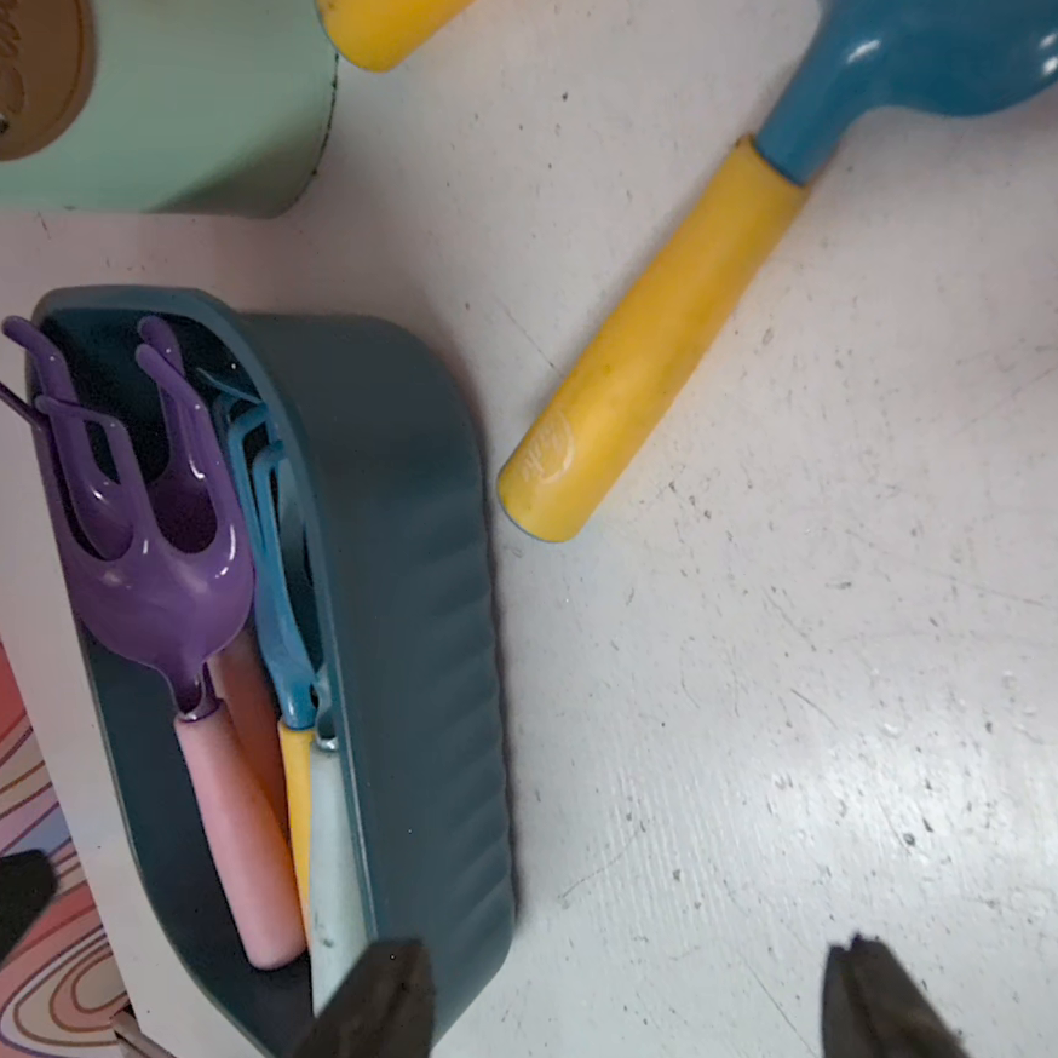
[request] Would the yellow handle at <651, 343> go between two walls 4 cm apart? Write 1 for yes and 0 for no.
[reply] 1
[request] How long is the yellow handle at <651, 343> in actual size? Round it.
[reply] 10 cm
